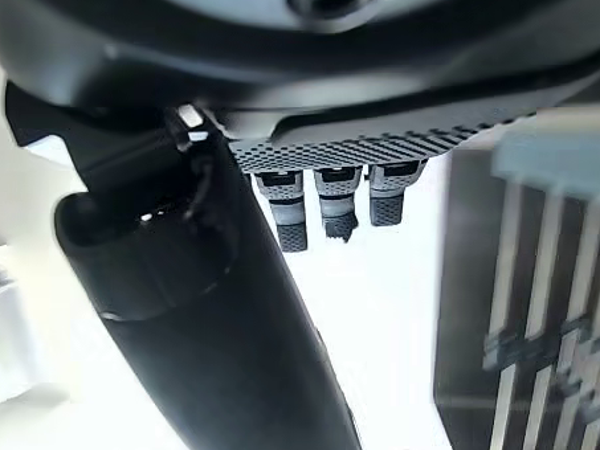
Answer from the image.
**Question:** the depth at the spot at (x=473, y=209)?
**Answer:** 18.4 inches

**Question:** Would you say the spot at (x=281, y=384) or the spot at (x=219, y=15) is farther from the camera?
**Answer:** the spot at (x=281, y=384)

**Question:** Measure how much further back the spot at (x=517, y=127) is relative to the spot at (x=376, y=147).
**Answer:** 9.9 inches

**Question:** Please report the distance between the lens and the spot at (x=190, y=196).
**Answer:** 2.2 inches

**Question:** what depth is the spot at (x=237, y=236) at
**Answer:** 2.4 inches

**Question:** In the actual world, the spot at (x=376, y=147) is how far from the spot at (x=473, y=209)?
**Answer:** 16.8 inches

